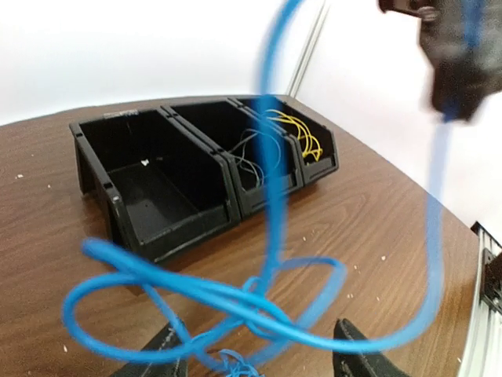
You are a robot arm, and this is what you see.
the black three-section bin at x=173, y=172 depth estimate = 0.316m.
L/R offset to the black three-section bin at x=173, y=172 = Left by 0.108m.
